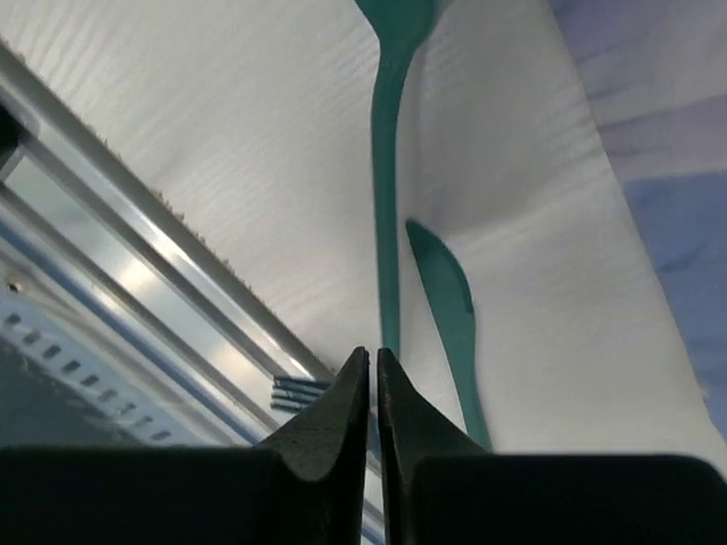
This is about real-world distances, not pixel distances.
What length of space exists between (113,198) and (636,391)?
0.19 meters

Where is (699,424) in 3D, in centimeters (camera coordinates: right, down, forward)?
(11.8, 5.4, 17.6)

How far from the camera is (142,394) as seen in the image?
0.25 m

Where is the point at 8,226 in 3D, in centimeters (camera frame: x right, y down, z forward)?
(-13.5, -1.8, 20.1)

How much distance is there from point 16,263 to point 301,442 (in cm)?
19.0

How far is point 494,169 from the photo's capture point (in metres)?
0.14

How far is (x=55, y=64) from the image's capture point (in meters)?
0.16

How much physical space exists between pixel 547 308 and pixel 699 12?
0.09 metres

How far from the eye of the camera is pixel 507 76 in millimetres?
124

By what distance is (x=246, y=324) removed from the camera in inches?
8.09

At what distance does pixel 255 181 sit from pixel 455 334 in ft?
0.28

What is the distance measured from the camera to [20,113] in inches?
6.72

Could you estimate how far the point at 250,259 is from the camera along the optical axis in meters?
0.18

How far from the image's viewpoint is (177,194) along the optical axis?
0.18 m

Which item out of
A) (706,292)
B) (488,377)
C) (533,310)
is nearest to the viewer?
(706,292)

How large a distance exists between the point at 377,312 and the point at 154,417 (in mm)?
149

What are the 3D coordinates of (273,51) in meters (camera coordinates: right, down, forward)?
(-0.023, -0.058, 0.137)

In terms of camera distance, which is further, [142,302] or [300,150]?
[142,302]

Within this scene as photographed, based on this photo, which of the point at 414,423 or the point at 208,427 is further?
the point at 208,427

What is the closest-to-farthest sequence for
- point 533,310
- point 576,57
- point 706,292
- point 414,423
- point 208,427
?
point 414,423
point 576,57
point 706,292
point 533,310
point 208,427

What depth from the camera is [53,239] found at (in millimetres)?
201

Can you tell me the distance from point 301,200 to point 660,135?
3.91 inches

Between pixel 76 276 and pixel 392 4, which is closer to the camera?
pixel 392 4
